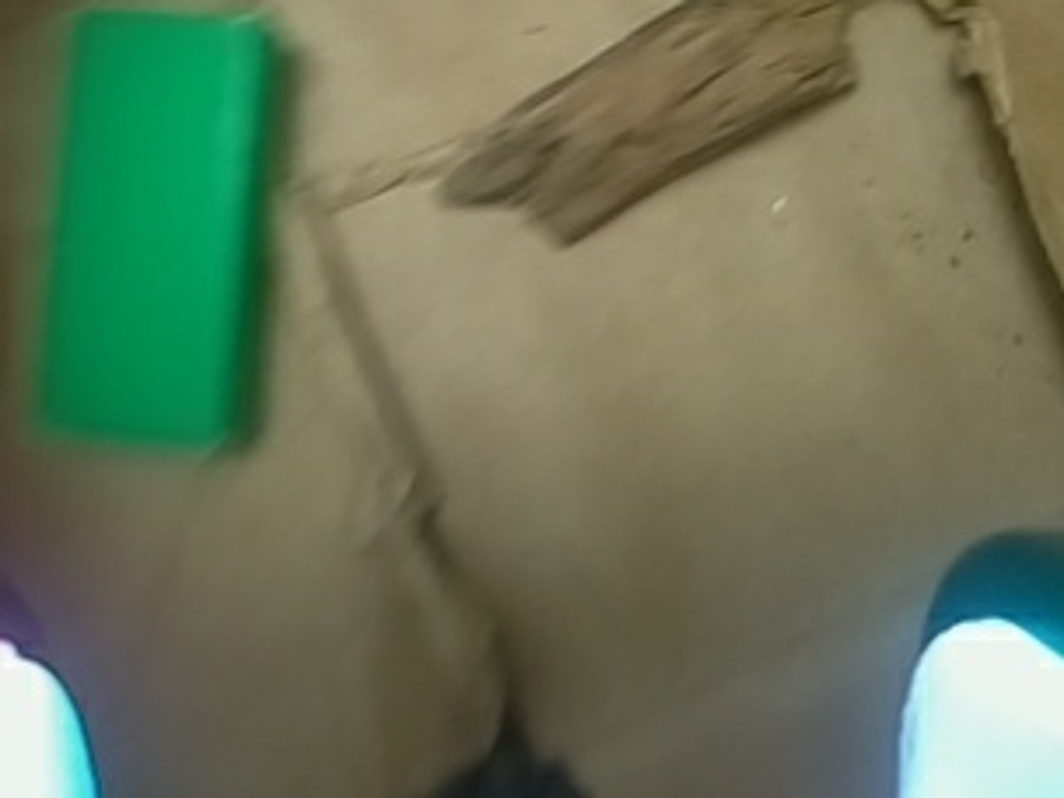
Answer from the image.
### How far should the jaws open to grab the green block at 169,96 in metres?
~0.029 m.

### How long is the green block at 169,96 from one end to the other in metres?
~0.060 m.

### What's the depth to the green block at 169,96 in metres?
~0.162 m.

